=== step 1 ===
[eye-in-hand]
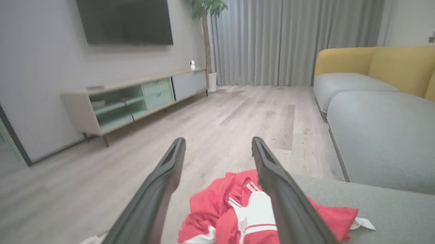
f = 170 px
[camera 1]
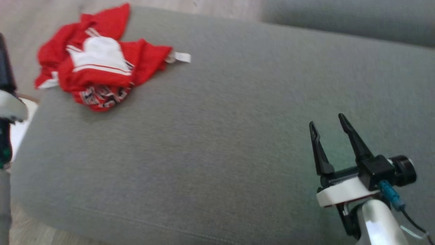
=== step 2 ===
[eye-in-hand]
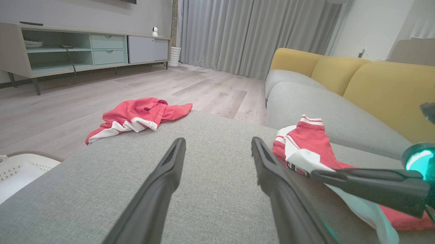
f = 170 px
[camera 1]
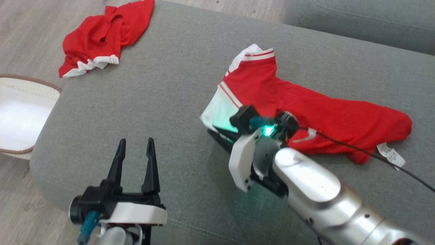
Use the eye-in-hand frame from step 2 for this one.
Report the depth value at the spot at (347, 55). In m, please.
About 2.21 meters from the camera.
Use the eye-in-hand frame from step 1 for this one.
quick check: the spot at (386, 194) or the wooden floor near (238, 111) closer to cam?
It's the spot at (386, 194).
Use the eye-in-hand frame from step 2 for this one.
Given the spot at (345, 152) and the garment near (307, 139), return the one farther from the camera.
That's the spot at (345, 152).
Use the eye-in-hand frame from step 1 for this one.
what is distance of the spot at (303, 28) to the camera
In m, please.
About 2.97 meters.
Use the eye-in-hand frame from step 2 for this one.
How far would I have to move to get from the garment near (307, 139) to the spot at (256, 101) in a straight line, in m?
Roughly 1.80 meters.
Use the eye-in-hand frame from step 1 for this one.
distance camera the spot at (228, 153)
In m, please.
I'd say 1.25 meters.
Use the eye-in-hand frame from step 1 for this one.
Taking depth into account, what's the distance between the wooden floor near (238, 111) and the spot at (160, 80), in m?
Just about 1.01 meters.
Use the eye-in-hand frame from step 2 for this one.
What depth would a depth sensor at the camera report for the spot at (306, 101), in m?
That's 0.89 meters.
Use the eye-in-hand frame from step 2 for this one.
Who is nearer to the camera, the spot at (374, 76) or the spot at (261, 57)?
The spot at (374, 76), it seems.
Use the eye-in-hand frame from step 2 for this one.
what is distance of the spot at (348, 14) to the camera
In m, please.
The spot at (348, 14) sits about 2.50 meters away.
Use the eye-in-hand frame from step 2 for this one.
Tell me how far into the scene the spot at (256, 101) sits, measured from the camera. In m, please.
The spot at (256, 101) sits about 2.02 meters away.
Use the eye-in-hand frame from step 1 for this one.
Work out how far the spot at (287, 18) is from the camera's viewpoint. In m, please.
Approximately 3.00 meters.
